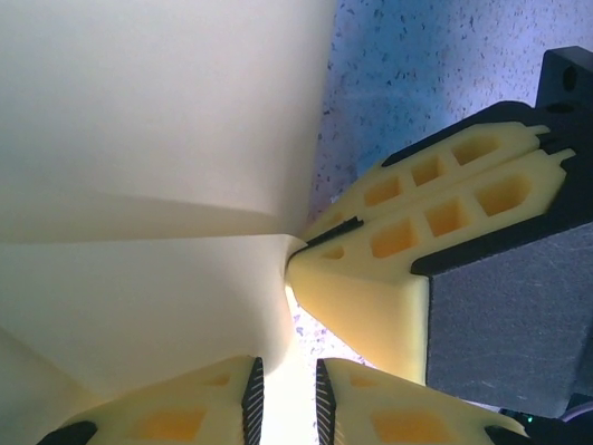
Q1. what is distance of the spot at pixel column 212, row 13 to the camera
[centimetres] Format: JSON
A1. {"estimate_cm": 8.5}

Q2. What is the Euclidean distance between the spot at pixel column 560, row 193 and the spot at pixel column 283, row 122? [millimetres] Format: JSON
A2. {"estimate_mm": 61}

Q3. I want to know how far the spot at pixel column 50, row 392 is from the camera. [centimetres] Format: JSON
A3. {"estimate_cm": 7.5}

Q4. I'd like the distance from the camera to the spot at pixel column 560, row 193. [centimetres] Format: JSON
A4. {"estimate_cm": 8.1}

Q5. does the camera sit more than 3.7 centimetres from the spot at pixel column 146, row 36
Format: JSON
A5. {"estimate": true}

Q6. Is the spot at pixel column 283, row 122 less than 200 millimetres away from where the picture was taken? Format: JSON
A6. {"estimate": true}

